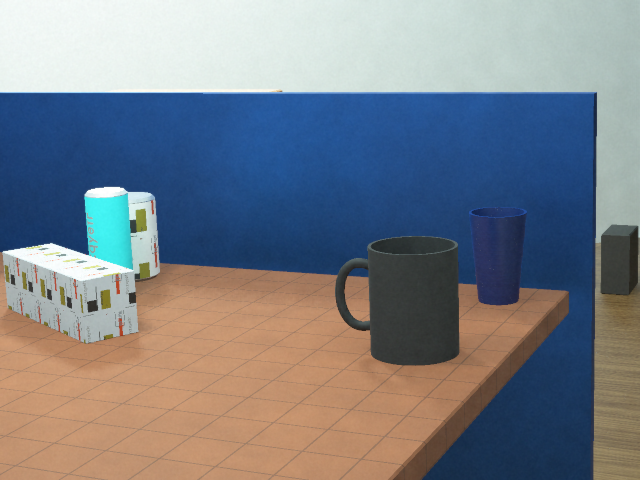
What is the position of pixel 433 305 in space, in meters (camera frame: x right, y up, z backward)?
(0.112, -0.064, -1.184)

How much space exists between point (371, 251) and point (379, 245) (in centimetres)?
4.5

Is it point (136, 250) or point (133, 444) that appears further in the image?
point (136, 250)

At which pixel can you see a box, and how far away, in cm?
[71,292], 131.9 cm

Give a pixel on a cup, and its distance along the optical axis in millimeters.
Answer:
[498,252], 1385 millimeters

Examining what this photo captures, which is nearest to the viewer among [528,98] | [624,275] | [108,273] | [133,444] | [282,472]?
[282,472]

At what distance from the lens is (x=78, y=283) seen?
1301mm

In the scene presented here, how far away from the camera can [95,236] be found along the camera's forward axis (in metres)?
1.482

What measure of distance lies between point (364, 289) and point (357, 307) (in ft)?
0.281

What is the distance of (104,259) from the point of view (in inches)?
58.47

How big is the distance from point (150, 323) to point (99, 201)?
18.3cm

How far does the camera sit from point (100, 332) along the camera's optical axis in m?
1.319

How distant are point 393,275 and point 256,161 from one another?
0.560m

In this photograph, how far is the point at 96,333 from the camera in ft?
4.318

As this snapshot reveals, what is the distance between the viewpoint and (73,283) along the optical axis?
1.311 meters

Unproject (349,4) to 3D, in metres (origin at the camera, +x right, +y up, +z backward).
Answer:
(0.115, 0.916, -4.681)

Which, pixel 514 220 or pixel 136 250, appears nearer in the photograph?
pixel 514 220

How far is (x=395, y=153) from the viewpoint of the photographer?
160.8 cm

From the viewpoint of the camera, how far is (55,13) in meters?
4.279
